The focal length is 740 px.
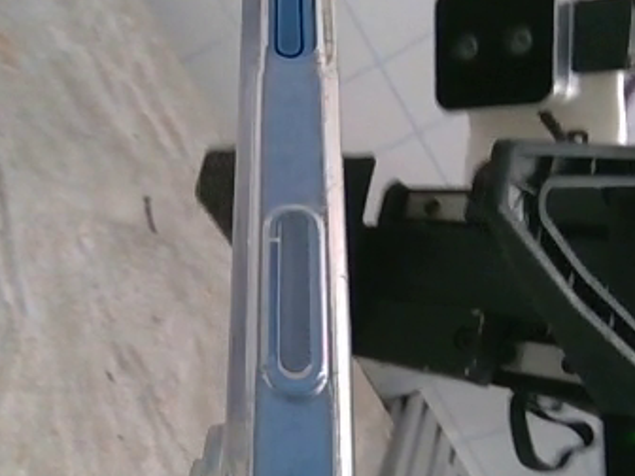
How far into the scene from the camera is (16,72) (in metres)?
0.40

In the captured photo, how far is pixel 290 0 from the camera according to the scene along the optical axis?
0.10 meters

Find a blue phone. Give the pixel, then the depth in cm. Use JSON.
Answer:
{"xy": [291, 403], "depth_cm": 7.3}

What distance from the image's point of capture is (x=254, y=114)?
9.0cm

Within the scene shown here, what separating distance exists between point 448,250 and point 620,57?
75mm

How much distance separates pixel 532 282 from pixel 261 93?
8.9 cm

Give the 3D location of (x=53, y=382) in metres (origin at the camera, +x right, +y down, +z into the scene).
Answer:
(-0.125, 0.068, 0.338)

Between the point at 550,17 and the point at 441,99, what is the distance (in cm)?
4.0

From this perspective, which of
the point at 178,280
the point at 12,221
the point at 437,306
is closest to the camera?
the point at 437,306

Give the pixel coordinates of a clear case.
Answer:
[333, 308]

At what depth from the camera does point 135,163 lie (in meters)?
0.46

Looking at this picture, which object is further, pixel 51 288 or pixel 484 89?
pixel 51 288

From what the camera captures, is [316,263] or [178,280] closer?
[316,263]

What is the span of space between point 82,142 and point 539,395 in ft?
1.01

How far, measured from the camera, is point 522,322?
8.63 inches

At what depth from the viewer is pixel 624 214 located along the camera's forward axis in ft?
0.62

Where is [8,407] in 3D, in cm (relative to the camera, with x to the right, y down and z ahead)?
(-13.6, 7.4, 31.1)

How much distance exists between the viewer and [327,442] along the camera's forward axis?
71mm

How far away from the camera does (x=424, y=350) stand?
226 mm
